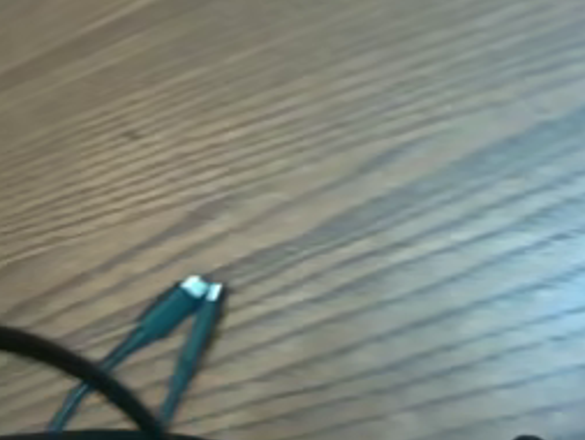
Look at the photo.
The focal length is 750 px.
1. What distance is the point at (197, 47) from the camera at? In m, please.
0.30m
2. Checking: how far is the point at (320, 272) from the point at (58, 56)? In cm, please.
16cm
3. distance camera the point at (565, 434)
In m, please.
0.22m
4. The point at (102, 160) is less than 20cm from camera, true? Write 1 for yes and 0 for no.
0
